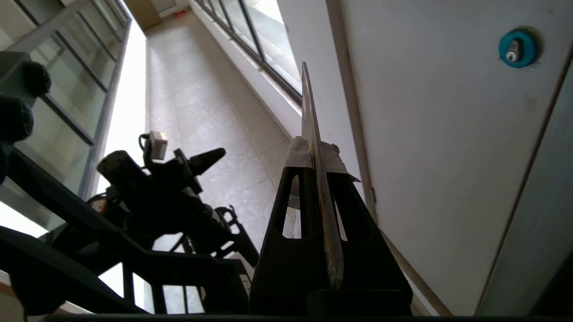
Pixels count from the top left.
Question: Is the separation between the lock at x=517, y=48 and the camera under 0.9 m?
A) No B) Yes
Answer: B

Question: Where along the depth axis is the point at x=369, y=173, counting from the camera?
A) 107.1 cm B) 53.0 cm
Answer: A

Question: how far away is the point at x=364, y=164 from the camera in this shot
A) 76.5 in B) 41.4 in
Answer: B

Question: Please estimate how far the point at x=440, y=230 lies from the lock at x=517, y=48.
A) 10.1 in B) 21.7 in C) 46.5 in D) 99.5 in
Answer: B

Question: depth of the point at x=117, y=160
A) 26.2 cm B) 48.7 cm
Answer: B

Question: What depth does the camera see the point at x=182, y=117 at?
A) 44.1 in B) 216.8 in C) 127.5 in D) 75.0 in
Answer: C

